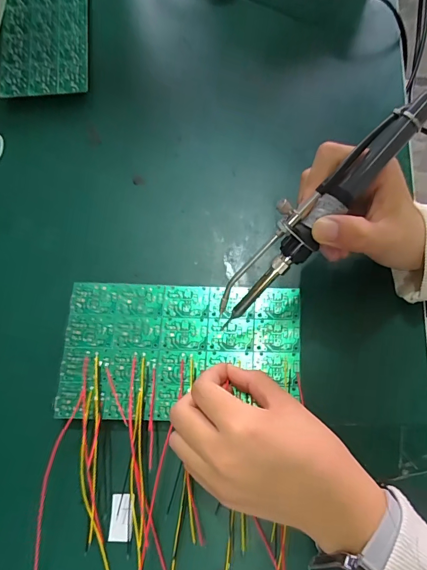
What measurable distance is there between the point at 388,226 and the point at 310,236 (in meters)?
0.050

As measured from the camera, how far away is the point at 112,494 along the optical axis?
264mm

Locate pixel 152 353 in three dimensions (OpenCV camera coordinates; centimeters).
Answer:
(-4.1, 5.7, 28.9)

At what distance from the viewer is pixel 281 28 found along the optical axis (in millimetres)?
428

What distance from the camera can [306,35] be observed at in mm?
421

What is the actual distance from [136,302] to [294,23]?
1.077ft

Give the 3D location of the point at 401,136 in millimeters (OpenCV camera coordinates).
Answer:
(112, -81, 225)

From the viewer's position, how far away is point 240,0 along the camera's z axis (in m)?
0.440

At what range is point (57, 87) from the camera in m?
0.404

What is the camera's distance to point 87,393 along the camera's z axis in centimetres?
28.5

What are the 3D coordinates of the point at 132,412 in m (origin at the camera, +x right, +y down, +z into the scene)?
(-0.054, 0.096, 0.273)

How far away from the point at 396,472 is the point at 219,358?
154 millimetres

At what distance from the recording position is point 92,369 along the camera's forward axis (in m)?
0.292

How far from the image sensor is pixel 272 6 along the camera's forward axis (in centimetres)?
43.4

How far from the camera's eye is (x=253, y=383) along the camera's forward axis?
0.247 metres

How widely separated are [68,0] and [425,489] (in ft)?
1.759

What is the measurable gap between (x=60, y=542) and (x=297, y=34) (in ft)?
1.615
